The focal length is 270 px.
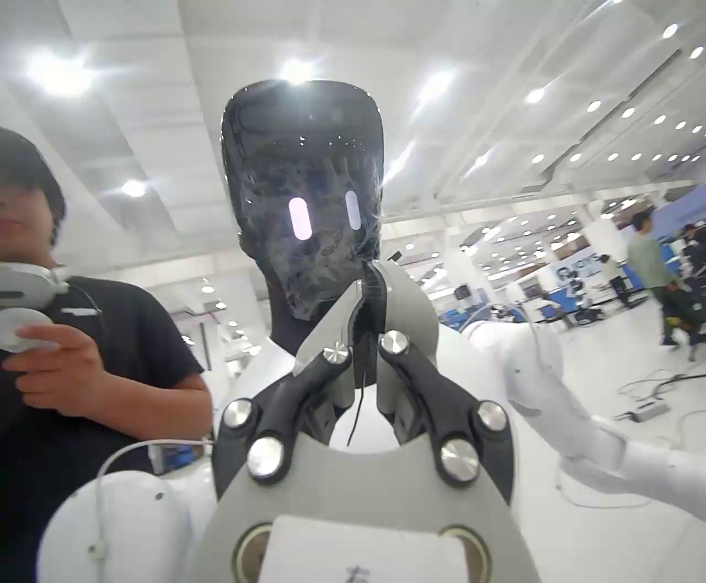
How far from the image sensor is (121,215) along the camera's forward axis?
407.3 centimetres

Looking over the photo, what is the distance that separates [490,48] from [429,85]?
840 millimetres

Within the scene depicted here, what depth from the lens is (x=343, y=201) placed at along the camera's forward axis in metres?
0.252

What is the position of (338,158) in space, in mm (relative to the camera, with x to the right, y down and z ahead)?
(-20, -112, 243)

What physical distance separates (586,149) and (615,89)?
4.512ft

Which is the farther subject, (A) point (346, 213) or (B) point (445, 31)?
(B) point (445, 31)

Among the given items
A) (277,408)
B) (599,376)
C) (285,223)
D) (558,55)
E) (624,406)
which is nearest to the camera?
(277,408)

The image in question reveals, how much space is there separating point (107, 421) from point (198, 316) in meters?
5.978

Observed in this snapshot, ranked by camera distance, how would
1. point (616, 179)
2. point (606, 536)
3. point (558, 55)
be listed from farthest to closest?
point (616, 179) → point (558, 55) → point (606, 536)

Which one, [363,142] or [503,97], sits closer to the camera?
[363,142]

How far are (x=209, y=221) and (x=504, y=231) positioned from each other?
20.881ft

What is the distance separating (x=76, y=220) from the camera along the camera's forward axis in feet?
11.824

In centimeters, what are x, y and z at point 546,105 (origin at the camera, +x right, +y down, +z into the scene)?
(305.0, -287.0, 422.3)

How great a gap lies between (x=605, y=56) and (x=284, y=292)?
19.535ft

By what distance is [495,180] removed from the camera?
5.610 meters

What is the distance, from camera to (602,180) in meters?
6.105

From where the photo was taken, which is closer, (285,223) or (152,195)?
(285,223)

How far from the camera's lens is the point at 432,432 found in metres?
0.064

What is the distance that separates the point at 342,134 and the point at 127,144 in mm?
4630

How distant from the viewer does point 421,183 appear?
512.3cm

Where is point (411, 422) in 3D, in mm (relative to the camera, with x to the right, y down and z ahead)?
(15, 42, 78)

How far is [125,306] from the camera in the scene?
0.494 meters

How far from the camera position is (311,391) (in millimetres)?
75
